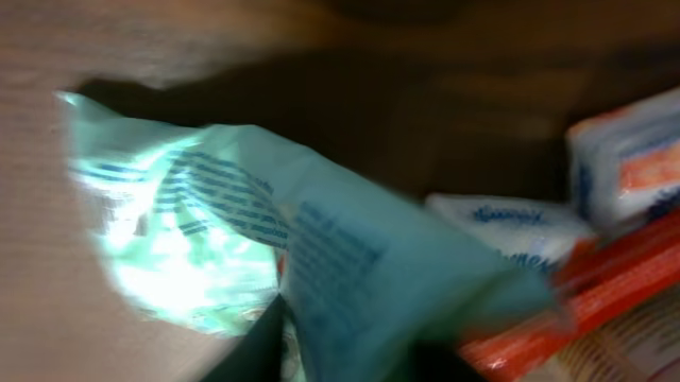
How far must I translate sideways so my jaws align with the pale green packet at pixel (218,195)? Measure in centimetres.
Answer:
Left by 3.2 cm.
To aim at the package at pixel (624,143), where should the TCP go, across and up or down? Measure in centimetres.
Answer:
Right by 8.1 cm / up by 4.3 cm.
How much more must the gripper move forward for its fingers to be level with the pale green packet at pixel (218,195)? Measure in centimetres.
Answer:
1.3 cm.
On the wrist camera, does the arm need to shift up or down to be pointed dead at the pale green packet at pixel (218,195)?
Answer:
Up.
tcp to the package at pixel (624,143) along the approach axis, how far
Measure in centimetres.
Answer:
2.2 cm.
